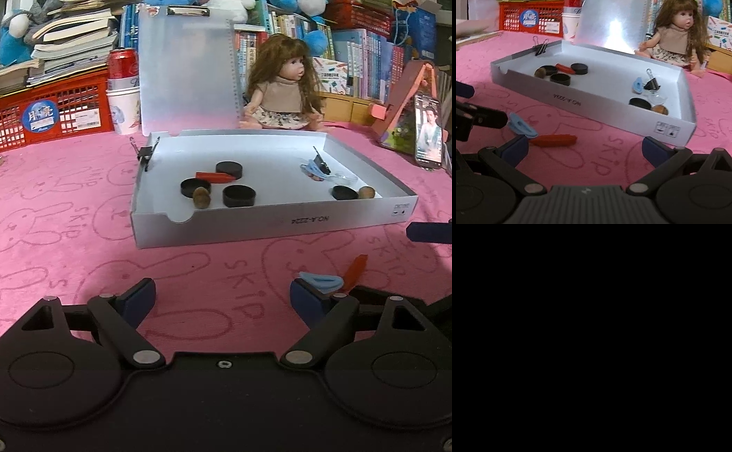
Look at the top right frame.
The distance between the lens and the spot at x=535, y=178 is 14.0 cm.
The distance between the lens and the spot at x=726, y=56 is 47.0 cm.
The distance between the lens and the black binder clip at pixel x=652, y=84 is 29.9 cm.
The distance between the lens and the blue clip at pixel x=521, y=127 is 17.3 cm.
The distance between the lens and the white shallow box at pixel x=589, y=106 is 20.7 cm.
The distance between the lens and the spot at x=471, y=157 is 7.6 cm.
